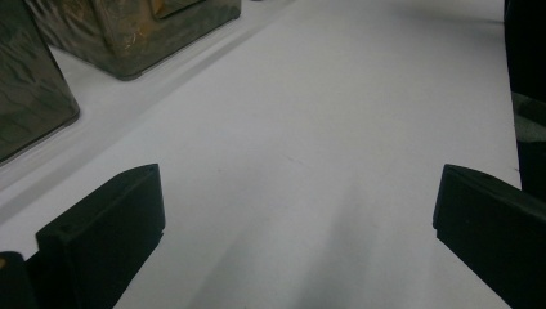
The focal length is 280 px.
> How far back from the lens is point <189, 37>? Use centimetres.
Roughly 23.4 cm.
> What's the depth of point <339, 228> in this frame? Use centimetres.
Roughly 14.5 cm.
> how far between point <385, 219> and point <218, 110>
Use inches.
Roughly 4.9 in.
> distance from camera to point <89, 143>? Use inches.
Roughly 6.4 in.
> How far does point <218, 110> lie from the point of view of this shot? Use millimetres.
Roughly 192 mm.
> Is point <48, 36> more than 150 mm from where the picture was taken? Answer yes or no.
Yes.
